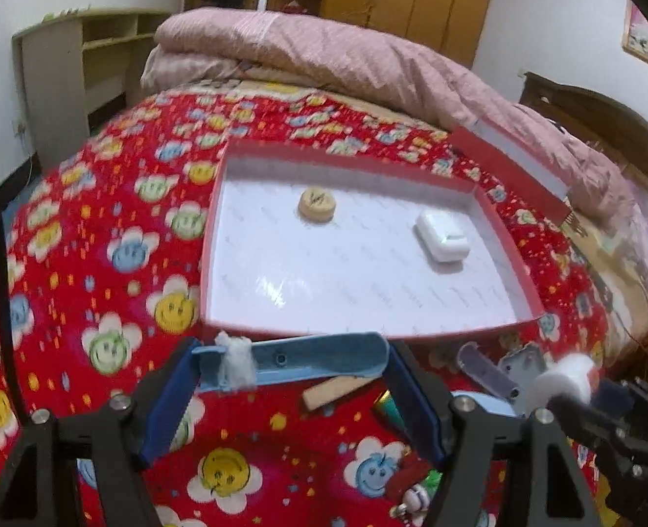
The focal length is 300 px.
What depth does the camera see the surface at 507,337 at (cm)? about 23.4 cm
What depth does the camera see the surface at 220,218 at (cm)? about 22.3 cm
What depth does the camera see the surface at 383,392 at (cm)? about 17.4 cm
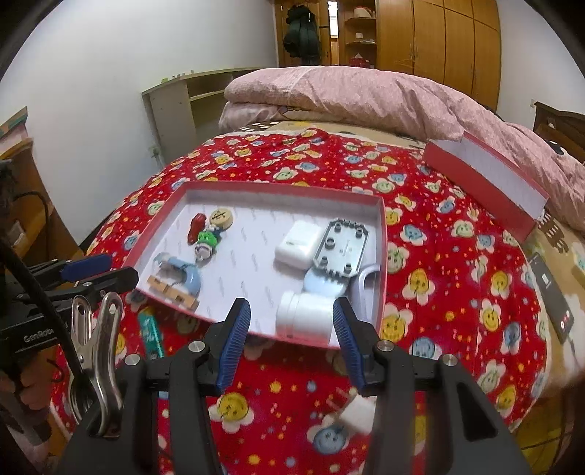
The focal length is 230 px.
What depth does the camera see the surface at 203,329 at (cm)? about 19.9 cm
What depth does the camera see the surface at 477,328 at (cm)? about 14.6 cm
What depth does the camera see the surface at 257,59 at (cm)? about 205.3 cm
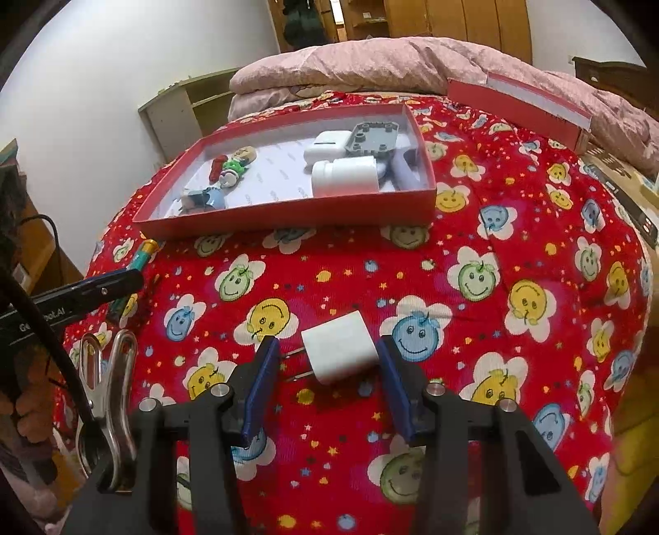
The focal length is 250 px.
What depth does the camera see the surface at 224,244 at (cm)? about 19.6 cm
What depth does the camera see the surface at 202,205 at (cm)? about 23.0 cm
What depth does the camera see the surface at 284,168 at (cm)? about 24.1 cm
